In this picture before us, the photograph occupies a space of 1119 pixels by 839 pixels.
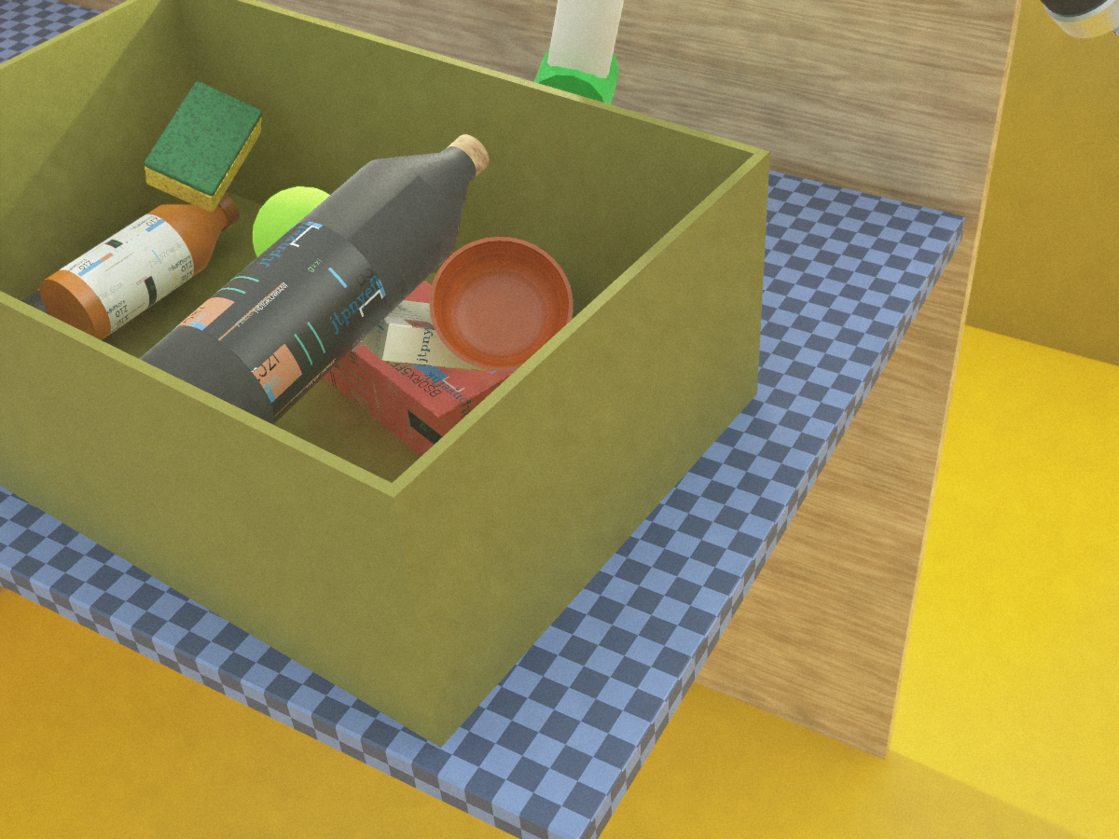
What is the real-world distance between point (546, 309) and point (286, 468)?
0.28m

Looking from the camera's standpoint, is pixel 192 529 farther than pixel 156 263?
No

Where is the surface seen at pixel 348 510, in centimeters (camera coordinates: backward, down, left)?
(-75.1, 5.0, 11.5)

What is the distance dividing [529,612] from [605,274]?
0.33 metres

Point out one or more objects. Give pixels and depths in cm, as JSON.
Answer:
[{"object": "sponge", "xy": [203, 146], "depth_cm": 116.9}]

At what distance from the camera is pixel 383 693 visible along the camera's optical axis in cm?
86.3

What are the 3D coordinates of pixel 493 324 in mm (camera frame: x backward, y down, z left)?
(-975, -67, 47)

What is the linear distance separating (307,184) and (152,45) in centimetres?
18.0

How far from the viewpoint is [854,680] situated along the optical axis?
5.810 ft

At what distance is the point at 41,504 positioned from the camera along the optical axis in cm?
103.3

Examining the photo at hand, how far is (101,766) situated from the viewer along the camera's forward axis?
1900 mm

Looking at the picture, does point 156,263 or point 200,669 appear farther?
point 156,263

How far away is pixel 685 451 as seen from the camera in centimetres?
101.6

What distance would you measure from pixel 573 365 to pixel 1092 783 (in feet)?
4.24

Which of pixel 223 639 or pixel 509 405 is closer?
pixel 509 405

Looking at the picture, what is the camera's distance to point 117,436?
34.54 inches

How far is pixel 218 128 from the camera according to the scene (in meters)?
1.18

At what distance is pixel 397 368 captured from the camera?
1.04 metres
